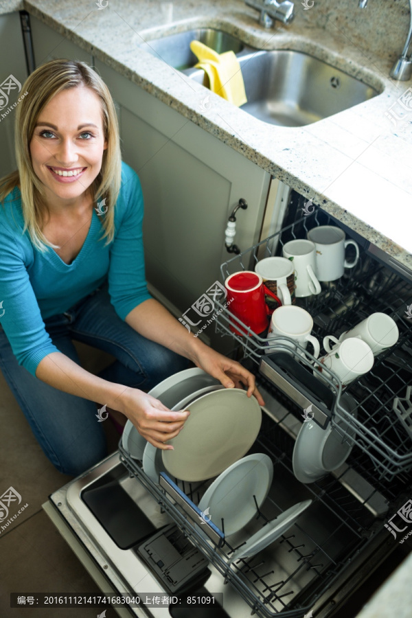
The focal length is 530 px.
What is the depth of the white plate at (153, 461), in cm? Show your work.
Edge pixels: (148, 442), (157, 484)
Actual size ≈ 8.5 cm
Size in the image = √((157 − 148)² + (484 − 442)²) = 43 px
Distance from the camera = focal length × actual size / size in the image = 530 × 8.5 / 43 = 104.8 cm
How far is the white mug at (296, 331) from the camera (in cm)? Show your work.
Edge pixels: (266, 350), (319, 350)
Actual size ≈ 9.6 cm
Size in the image = 319 − 266 = 53 px
Distance from the camera = focal length × actual size / size in the image = 530 × 9.6 / 53 = 96.0 cm
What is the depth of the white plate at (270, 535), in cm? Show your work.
Edge pixels: (231, 563), (310, 499)
Actual size ≈ 16.9 cm
Size in the image = √((310 − 231)² + (563 − 499)²) = 102 px
Distance from the camera = focal length × actual size / size in the image = 530 × 16.9 / 102 = 87.8 cm
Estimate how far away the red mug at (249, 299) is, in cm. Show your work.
Edge pixels: (224, 280), (268, 324)
Actual size ≈ 11.6 cm
Size in the image = √((268 − 224)² + (324 − 280)²) = 62 px
Distance from the camera = focal length × actual size / size in the image = 530 × 11.6 / 62 = 99.2 cm
